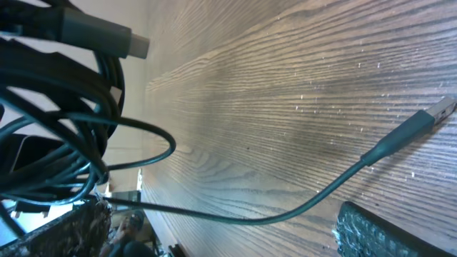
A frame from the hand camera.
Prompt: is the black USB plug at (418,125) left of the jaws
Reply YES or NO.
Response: NO

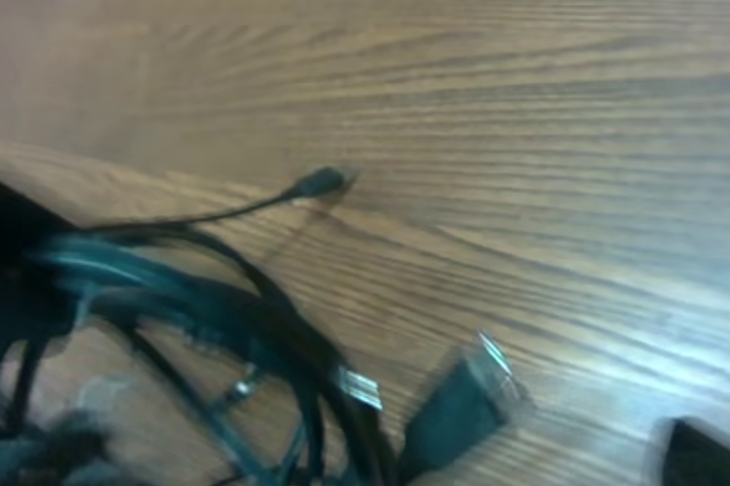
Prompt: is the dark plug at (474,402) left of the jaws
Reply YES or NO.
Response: NO

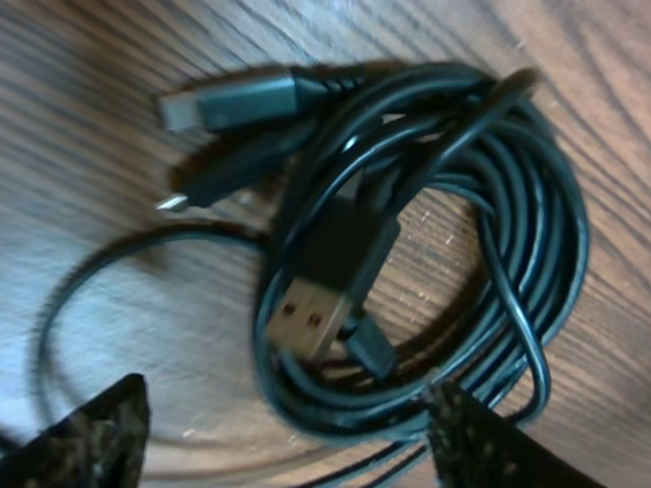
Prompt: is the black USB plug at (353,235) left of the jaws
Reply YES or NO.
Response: NO

